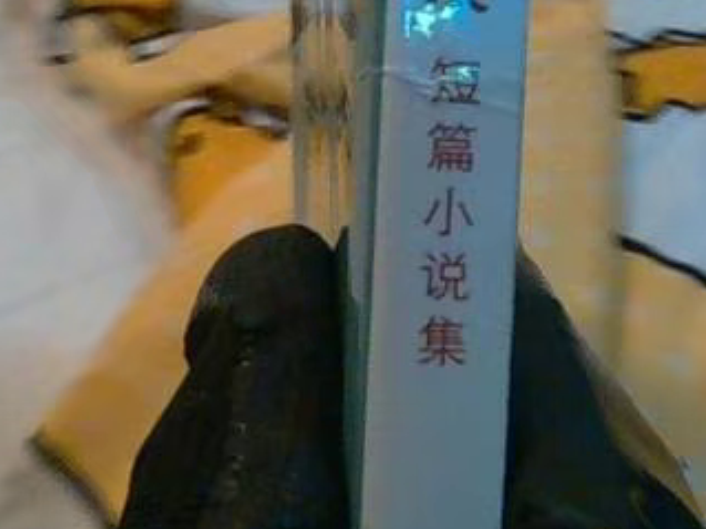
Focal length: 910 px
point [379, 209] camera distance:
0.060 meters
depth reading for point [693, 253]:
0.350 meters
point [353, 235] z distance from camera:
0.068 meters
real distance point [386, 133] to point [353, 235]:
0.011 meters
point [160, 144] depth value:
0.400 meters
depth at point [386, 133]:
0.060 meters
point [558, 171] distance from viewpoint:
0.337 meters
